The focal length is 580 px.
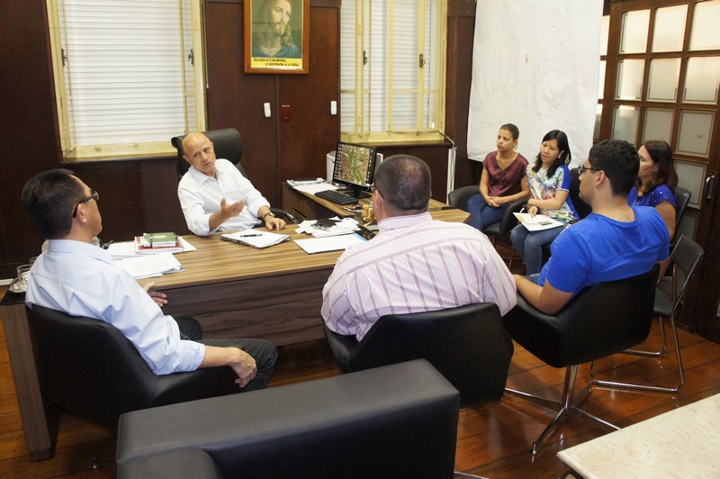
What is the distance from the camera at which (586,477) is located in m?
1.01

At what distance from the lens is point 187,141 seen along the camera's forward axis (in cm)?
336

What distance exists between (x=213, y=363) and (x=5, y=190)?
10.3 feet

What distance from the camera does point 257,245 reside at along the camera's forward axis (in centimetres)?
292

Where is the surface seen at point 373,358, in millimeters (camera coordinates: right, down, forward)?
(43, 370, 1792)

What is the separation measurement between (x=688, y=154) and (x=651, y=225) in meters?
1.61

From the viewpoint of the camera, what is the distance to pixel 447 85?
219 inches

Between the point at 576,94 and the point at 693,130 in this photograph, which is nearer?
the point at 693,130

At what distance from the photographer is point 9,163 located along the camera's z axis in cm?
418

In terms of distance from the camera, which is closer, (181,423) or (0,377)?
(181,423)

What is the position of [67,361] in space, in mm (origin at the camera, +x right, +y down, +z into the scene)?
(-908, 378, 1789)

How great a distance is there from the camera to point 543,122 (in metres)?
4.66

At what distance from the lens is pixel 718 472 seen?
1.02m

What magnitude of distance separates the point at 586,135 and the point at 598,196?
2.20 meters

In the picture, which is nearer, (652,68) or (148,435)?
(148,435)

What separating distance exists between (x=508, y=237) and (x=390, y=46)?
6.79 feet

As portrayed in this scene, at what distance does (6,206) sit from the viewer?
4246mm

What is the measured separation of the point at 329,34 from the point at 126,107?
1.79m

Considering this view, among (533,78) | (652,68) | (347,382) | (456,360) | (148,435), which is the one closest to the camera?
(148,435)

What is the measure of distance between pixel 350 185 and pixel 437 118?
5.81 ft

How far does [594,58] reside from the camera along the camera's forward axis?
161 inches

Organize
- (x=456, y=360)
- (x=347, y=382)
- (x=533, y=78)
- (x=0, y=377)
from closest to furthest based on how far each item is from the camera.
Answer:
(x=347, y=382)
(x=456, y=360)
(x=0, y=377)
(x=533, y=78)

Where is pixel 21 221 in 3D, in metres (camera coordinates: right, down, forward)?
(-2.53, -0.14, 4.30)
